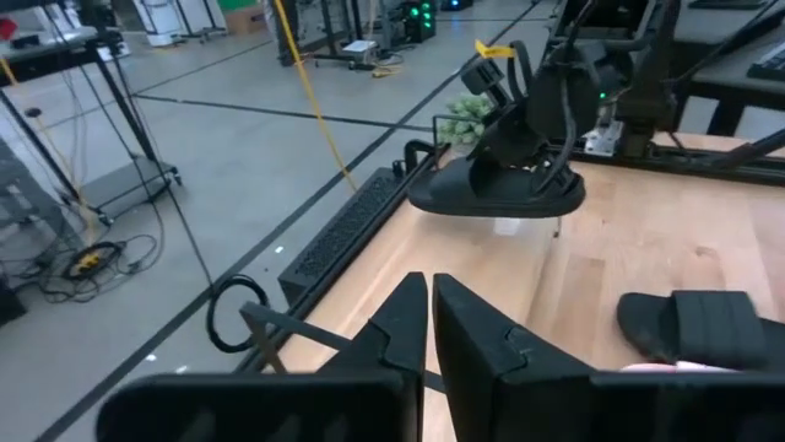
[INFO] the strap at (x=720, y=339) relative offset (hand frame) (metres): 0.312 right; 0.184 down; 0.232 forward
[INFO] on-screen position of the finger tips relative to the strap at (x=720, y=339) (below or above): above
